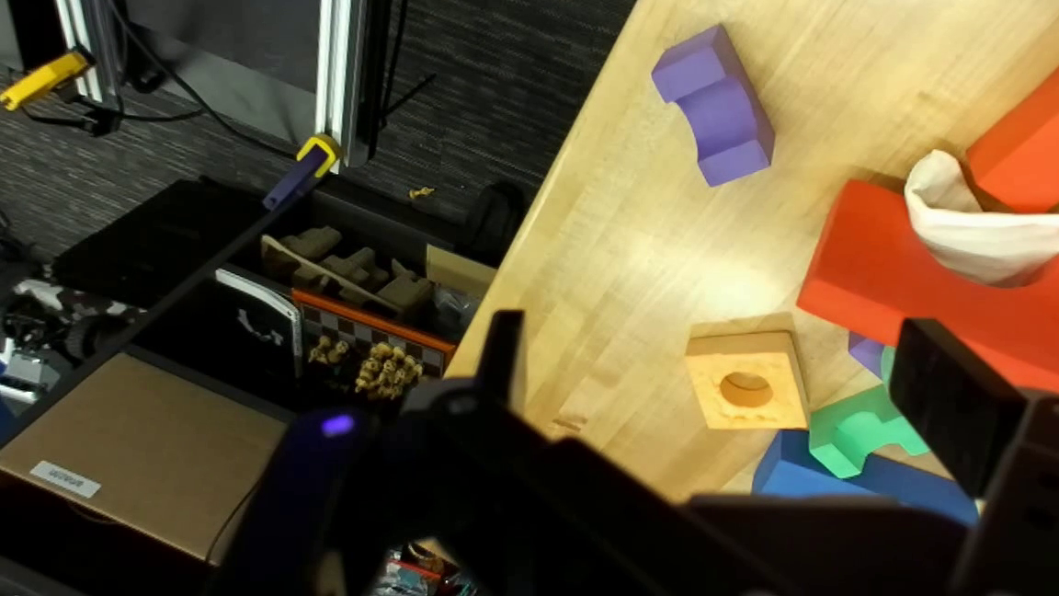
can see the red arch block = True
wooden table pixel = (626, 257)
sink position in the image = No sink in this image
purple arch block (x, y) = (721, 108)
